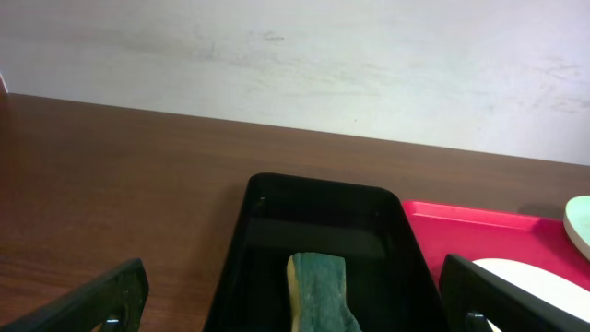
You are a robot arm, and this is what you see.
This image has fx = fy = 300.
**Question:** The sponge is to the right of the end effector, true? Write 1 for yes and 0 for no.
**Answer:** 1

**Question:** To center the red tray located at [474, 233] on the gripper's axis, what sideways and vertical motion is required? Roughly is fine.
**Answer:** Right by 0.24 m, down by 0.18 m.

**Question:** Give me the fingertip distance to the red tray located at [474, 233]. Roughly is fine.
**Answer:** 0.39 m.

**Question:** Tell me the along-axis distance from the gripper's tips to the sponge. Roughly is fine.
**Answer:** 0.13 m.

